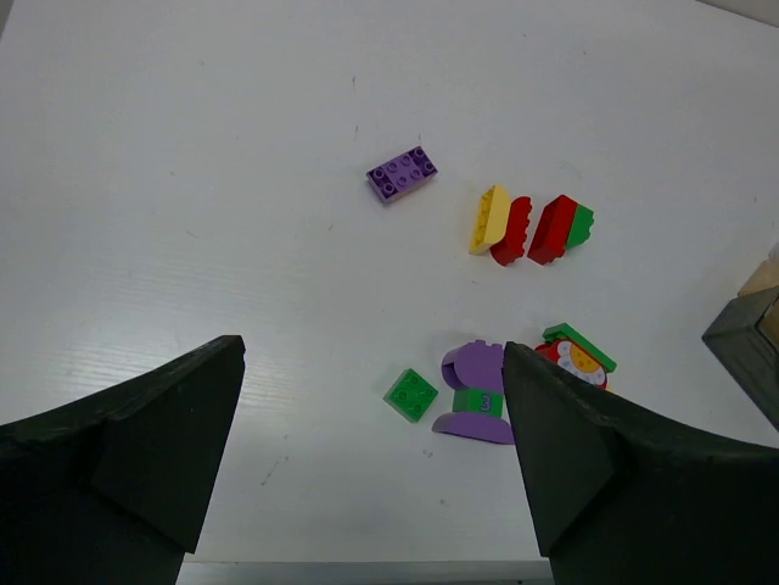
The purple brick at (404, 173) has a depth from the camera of 44cm.
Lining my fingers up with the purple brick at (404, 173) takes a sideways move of 2cm right.
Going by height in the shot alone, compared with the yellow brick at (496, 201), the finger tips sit lower.
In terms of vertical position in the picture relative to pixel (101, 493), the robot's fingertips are further up.
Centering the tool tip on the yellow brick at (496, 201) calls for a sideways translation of 10cm right.
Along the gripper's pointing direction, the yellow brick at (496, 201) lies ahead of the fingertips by 27cm.
